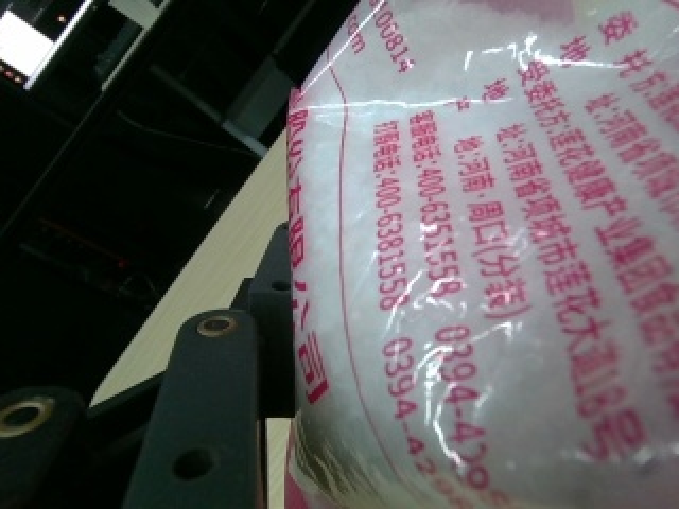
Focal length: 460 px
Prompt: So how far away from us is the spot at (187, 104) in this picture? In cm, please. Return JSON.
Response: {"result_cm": 156}

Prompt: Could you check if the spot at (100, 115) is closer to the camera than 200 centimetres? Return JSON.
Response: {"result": true}

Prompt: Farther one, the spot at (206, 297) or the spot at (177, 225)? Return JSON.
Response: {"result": "spot at (177, 225)"}

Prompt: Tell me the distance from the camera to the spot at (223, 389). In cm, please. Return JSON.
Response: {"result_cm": 7}

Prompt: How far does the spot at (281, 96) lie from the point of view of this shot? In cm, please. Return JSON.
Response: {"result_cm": 168}

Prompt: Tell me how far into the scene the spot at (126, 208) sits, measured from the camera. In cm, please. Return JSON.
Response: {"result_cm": 166}

